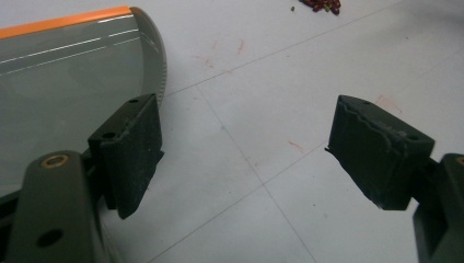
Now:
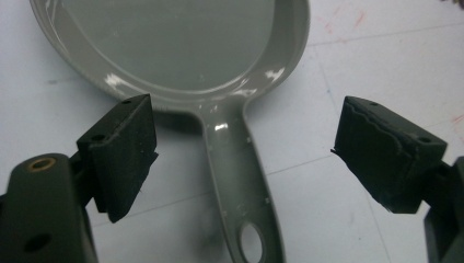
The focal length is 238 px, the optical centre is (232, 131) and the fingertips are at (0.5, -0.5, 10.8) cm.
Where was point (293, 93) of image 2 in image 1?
[182, 142]
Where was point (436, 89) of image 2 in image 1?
[337, 91]
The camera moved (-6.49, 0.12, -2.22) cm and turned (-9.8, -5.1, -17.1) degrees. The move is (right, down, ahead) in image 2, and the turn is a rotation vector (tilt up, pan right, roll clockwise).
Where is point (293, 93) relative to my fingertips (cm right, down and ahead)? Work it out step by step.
Same point in image 1: (182, 142)
Lens distortion: small
With the camera's turn undone = (182, 142) rotated by (9.8, 5.1, 17.1) degrees = (208, 90)
Shift in x = 208 - 293 = -85 px
Pixels from centre = 208 - 232 = -24 px
Depth = (focal length * move right - pixels from centre * move ahead) / shift = (238 * (-6.49) - (-24) * (-2.22)) / (-85) = (-1544.62 - 53.28) / (-85) = -1597.9 / (-85) = 18.8 cm
Right of the camera = (x - centre x) * depth / focal length = (293 - 232) * 18.8 / 238 = 4.8 cm
Down from the camera = (y - centre y) * depth / focal length = (93 - 131) * 18.8 / 238 = -3.0 cm
Offset = (right, down, depth) - fingertips = (4.8, -3.0, 18.8) - (0.5, -0.5, 10.8) = (4.3, -2.5, 8.0) cm
Between the fingers? no
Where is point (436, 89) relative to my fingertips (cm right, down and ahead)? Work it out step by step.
Same point in image 1: (337, 91)
Lens distortion: small
With the camera's turn undone = (337, 91) rotated by (9.8, 5.1, 17.1) degrees = (381, 85)
Shift in x = 381 - 436 = -55 px
Pixels from centre = 381 - 232 = 149 px
Depth = (focal length * move right - pixels from centre * move ahead) / shift = (238 * (-6.49) - 149 * (-2.22)) / (-55) = (-1544.62 - (-330.78)) / (-55) = -1213.84 / (-55) = 22.1 cm
Right of the camera: about 19.1 cm
Down from the camera: about -4.0 cm
Offset = (right, down, depth) - fingertips = (19.1, -4.0, 22.1) - (0.5, -0.5, 10.8) = (18.6, -3.5, 11.3) cm
Between the fingers? no
